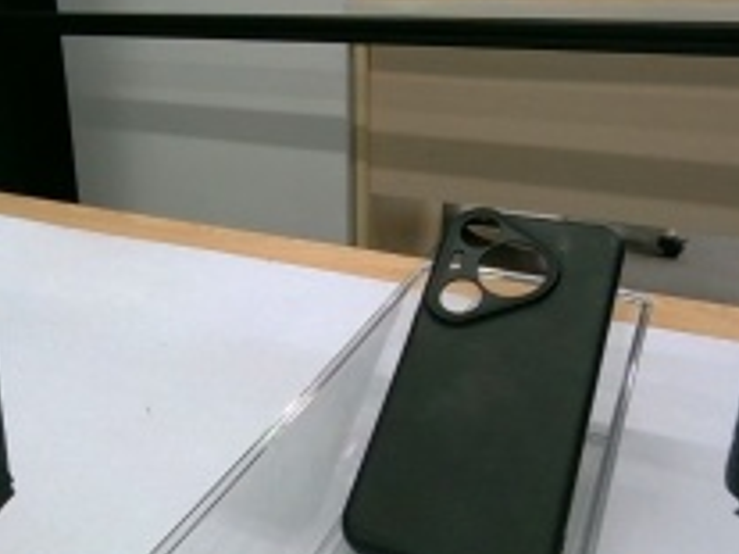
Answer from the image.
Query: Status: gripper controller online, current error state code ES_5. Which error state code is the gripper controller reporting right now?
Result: The gripper controller is reporting error state code ES_5.
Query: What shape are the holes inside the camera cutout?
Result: Round
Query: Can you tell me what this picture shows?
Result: A dark phone case with a camera cutout rests in a clear plastic holder on a white surface with a wooden edge.
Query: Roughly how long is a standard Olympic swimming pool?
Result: 50 metres
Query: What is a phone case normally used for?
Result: It protects a phone from knocks and scratches.
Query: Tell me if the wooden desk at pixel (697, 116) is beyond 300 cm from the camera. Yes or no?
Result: No.
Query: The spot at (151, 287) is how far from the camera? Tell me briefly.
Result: The distance between the lens and the spot at (151, 287) is 51.2 cm.
